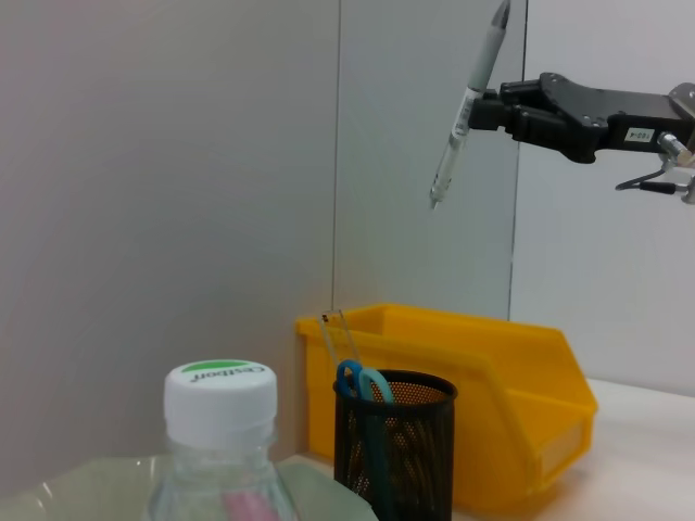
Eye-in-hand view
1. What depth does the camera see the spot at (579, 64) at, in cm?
87.0 cm
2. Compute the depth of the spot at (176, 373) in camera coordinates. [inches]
7.5 in
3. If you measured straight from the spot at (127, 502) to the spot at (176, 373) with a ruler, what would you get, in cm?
25.9 cm
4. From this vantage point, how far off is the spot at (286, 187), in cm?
55.0 cm
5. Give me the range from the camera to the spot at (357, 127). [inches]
24.5 in
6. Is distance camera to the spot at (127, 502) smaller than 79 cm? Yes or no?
yes
